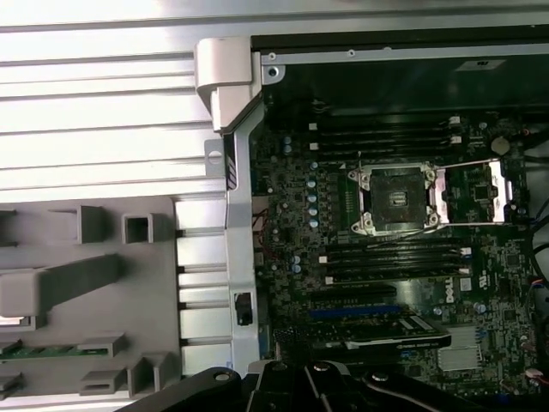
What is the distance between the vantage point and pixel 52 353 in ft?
1.131

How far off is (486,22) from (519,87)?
0.464ft

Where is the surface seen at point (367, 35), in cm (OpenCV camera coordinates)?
(5.9, -10.9, 21.1)

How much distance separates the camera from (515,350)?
1.179 feet

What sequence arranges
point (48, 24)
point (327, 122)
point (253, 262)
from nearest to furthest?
point (253, 262), point (327, 122), point (48, 24)

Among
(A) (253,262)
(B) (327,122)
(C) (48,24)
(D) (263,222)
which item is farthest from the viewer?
(C) (48,24)

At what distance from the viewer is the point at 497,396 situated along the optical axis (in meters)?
0.356

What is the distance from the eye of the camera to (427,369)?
357 mm

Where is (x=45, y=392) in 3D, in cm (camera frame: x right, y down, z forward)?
(-24.3, 19.6, 36.1)

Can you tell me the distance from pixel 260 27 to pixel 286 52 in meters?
0.206

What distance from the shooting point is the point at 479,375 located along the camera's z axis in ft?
1.172

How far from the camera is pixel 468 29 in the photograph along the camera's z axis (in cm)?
21.2

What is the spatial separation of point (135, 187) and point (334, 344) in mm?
263

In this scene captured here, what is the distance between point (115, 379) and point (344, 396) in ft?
1.087

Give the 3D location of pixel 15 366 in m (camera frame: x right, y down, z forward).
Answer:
(-0.275, 0.168, 0.360)

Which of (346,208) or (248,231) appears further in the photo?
(346,208)

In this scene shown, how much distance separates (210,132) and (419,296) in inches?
11.31

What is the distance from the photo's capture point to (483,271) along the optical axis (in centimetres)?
36.0

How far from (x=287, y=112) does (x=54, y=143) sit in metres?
0.262

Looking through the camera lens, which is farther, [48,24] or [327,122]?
[48,24]

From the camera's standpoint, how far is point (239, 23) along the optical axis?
0.384m

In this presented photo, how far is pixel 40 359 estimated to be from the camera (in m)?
0.362

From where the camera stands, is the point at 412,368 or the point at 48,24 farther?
the point at 48,24
